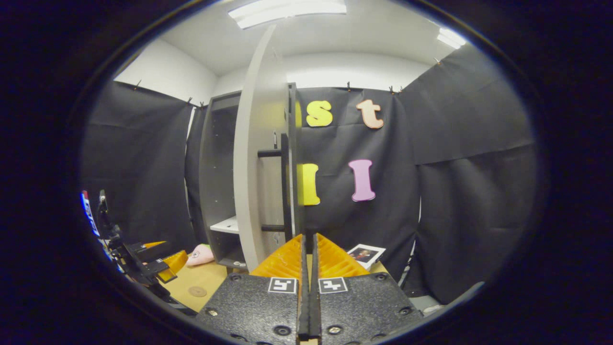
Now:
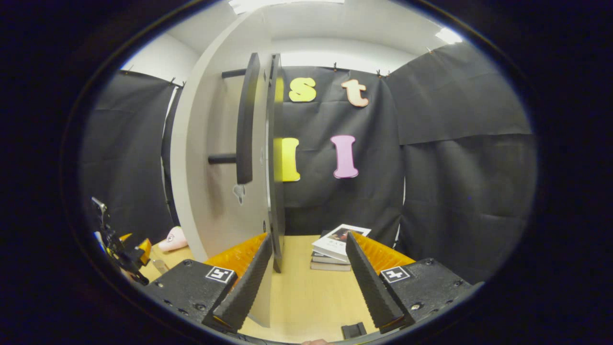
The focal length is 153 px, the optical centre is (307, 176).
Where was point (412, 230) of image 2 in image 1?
[427, 246]
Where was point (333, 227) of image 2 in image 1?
[351, 247]
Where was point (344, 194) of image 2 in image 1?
[362, 216]
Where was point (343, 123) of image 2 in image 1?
[360, 147]
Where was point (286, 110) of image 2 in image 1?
[304, 136]
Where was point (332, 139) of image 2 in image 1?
[350, 163]
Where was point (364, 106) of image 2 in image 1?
[379, 127]
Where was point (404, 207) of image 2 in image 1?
[419, 225]
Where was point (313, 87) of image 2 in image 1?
[329, 110]
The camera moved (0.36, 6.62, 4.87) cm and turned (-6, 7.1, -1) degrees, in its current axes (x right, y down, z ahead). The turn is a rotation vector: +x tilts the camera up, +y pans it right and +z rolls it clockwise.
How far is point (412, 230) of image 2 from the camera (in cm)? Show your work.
Match in image 1: (427, 246)
Lens distortion: too large to triangulate
Depth by eye ≈ 78.4 cm
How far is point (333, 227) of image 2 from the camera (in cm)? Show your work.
Match in image 1: (351, 247)
Lens distortion: too large to triangulate
Depth by eye ≈ 92.6 cm
